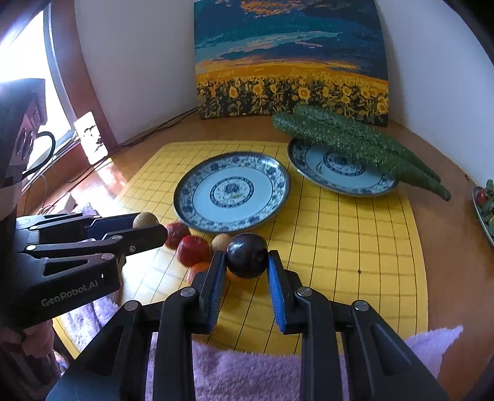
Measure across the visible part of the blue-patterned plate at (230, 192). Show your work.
True size ≈ 14.5 cm
Edge pixels: (174, 203), (289, 181)
Size in the image = √((289 - 174)² + (203 - 181)²) = 117 px
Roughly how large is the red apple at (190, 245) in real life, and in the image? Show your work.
True size ≈ 2.7 cm
Edge pixels: (187, 235), (197, 263)
Size in the image = √((197 - 187)² + (263 - 235)²) = 30 px
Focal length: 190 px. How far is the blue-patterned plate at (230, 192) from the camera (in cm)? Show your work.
Distance = focal length × true size / size in the image = 190 × 14.5 / 117 = 23.5 cm
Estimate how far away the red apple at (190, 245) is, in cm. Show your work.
Distance = focal length × true size / size in the image = 190 × 2.7 / 30 = 17.1 cm
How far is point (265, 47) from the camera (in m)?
0.33
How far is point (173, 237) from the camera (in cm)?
17.6
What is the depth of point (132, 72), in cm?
37.3
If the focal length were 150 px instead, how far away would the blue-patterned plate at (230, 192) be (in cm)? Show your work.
Distance = focal length × true size / size in the image = 150 × 14.5 / 117 = 18.6 cm
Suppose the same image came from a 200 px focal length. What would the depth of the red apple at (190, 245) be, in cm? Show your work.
Distance = focal length × true size / size in the image = 200 × 2.7 / 30 = 18.0 cm
